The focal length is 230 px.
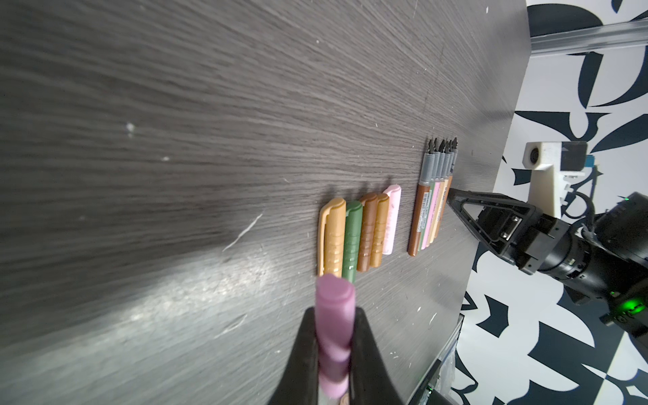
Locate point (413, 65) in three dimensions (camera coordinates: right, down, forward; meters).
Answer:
(0.066, -0.097, 0.184)

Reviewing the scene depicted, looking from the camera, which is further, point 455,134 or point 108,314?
point 455,134

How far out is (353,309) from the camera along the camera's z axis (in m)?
0.072

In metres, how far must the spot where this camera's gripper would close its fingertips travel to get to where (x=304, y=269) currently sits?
0.055

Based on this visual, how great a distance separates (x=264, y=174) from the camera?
0.364 feet

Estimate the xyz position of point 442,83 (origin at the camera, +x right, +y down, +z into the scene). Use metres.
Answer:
(0.113, -0.105, 0.232)

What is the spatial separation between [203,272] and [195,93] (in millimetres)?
70

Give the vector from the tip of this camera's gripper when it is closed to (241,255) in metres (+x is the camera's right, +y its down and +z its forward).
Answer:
(-0.044, -0.022, 0.018)

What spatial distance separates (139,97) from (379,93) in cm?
13.5

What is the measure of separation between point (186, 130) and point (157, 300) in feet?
0.210

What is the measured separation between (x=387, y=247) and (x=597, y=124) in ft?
2.204

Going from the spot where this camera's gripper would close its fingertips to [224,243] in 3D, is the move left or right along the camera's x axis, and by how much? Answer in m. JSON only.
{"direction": "left", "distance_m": 0.049}

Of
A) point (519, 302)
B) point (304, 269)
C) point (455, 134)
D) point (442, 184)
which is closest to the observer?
point (304, 269)

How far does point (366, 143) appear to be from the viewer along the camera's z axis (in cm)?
16.3

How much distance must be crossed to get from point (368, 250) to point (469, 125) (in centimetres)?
26.3

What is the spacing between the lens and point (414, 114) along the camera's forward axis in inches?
8.05

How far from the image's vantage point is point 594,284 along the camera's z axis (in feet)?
0.857

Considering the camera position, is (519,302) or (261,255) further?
(519,302)

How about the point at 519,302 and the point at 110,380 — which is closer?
the point at 110,380

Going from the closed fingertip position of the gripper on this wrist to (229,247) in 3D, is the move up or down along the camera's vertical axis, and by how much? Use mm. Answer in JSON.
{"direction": "up", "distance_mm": 27}

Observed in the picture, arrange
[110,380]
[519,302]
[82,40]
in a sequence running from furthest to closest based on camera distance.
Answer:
[519,302] > [110,380] > [82,40]

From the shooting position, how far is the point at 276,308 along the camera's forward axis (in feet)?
0.450

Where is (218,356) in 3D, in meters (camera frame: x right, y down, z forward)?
(-0.058, 0.078, 0.116)

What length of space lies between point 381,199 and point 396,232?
0.069m

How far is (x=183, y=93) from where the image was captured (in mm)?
81

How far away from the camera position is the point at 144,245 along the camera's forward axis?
83 mm

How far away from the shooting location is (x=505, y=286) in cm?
64.3
